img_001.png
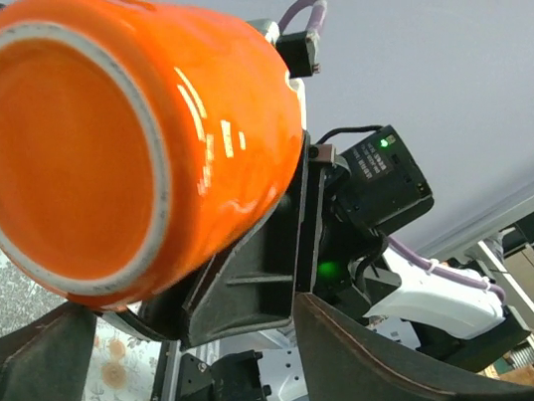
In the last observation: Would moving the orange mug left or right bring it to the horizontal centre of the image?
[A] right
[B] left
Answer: A
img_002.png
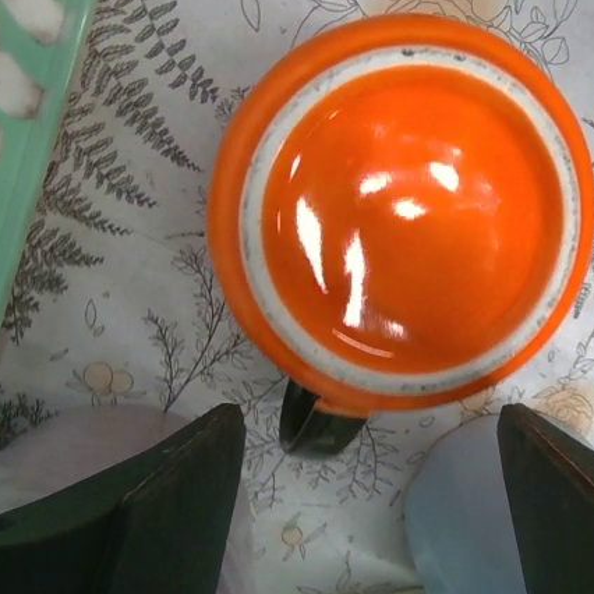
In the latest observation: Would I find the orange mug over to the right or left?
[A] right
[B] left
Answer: A
